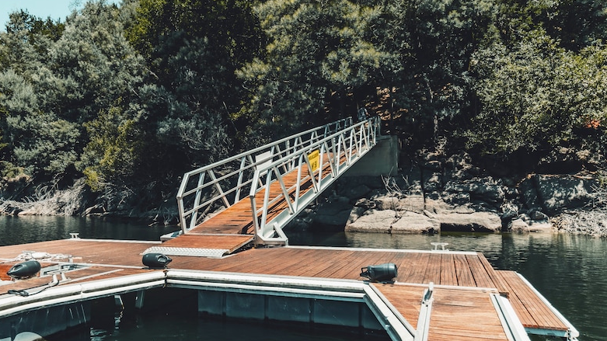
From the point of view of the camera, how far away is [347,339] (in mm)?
7926

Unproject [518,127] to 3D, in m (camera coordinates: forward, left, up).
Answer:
(24.00, -10.17, 1.98)

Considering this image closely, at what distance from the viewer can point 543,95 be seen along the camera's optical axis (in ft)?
77.3

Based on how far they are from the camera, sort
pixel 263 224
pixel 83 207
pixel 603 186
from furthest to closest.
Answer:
pixel 83 207
pixel 603 186
pixel 263 224

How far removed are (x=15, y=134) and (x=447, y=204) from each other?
3770 centimetres

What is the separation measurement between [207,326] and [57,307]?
8.63ft

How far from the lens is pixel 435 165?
27.3 metres

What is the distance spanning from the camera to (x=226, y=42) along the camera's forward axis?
2982 centimetres

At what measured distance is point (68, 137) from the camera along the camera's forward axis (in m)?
39.8

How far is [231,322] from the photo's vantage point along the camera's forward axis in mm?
8692

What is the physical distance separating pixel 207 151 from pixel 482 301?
2289 centimetres

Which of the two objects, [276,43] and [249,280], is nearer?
[249,280]

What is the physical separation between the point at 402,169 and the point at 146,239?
14.7 m

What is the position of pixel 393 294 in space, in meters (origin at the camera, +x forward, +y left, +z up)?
(7.28, -1.36, -1.90)

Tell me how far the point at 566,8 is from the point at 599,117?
7.48 metres

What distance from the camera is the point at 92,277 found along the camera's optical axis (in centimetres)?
808

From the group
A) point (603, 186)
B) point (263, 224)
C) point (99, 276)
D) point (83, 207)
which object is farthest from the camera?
point (83, 207)

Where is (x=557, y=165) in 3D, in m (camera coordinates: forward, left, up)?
(26.16, -13.12, 0.21)

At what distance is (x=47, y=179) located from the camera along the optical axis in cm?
4306

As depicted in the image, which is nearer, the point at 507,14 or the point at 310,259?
the point at 310,259

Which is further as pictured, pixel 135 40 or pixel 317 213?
pixel 135 40

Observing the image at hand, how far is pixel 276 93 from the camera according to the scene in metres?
24.5

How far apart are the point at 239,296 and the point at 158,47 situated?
23.8 meters
